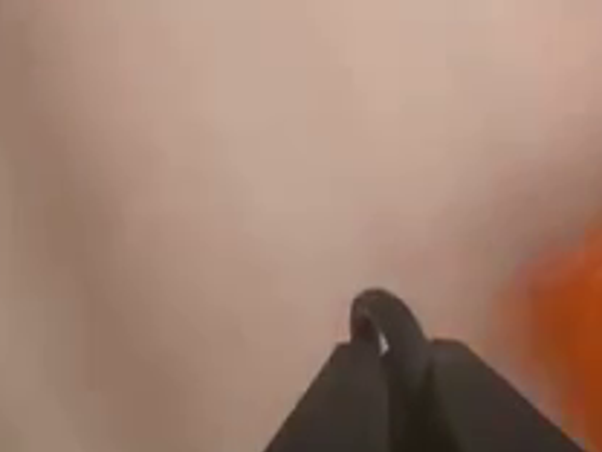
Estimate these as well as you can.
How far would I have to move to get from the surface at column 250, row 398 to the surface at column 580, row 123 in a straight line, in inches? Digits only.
6.0

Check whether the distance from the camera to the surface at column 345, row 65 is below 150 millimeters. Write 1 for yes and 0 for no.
0

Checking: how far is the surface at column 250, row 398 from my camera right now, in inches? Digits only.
10.0

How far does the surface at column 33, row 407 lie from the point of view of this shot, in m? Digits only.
0.229

